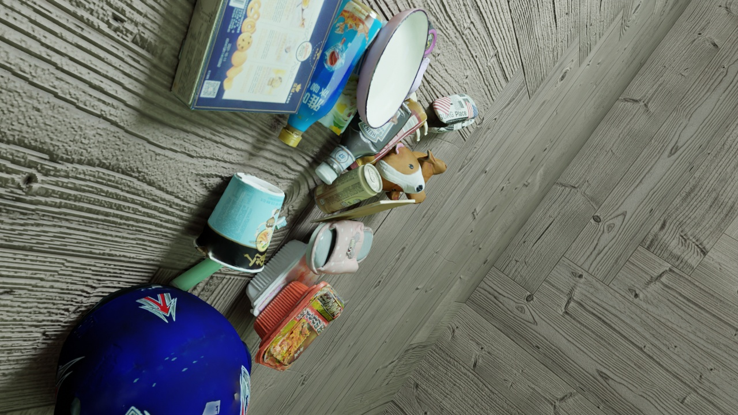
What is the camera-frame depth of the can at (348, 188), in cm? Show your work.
Edges: (315, 203), (380, 174)
True span across the view: about 12.6 cm
Span in pixels = sqrt((380 - 315)^2 + (203 - 174)^2) = 71 px
Focal length: about 530 px
Distance from the camera = focal length * true span / span in pixels = 530 * 12.6 / 71 = 94.1 cm
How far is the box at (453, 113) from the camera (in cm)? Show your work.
Edges: (428, 109), (478, 109)
True span across the view: about 11.0 cm
Span in pixels = 478 - 428 = 50 px
Distance from the camera = focal length * true span / span in pixels = 530 * 11.0 / 50 = 116.6 cm
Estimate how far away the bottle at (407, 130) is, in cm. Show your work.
Edges: (412, 97), (350, 168)
True span across the view: about 17.3 cm
Span in pixels = sqrt((412 - 350)^2 + (168 - 97)^2) = 94 px
Distance from the camera = focal length * true span / span in pixels = 530 * 17.3 / 94 = 97.5 cm
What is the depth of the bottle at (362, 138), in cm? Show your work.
Edges: (325, 183), (405, 103)
True span across the view: about 19.7 cm
Span in pixels = sqrt((405 - 325)^2 + (183 - 103)^2) = 113 px
Distance from the camera = focal length * true span / span in pixels = 530 * 19.7 / 113 = 92.4 cm
